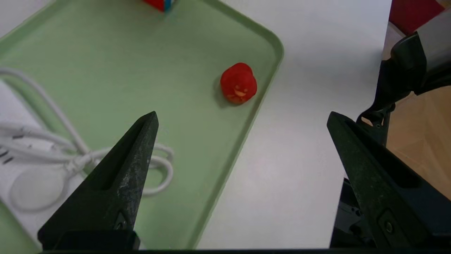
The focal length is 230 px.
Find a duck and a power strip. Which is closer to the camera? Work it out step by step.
Duck: pixel (238, 83), depth: about 26.4 cm
Power strip: pixel (19, 156), depth: about 18.0 cm
Compare the depths: 18.0 < 26.4
Closer to the camera: power strip
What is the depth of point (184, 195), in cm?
23.4
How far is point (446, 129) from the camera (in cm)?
157.6
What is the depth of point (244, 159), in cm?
26.5
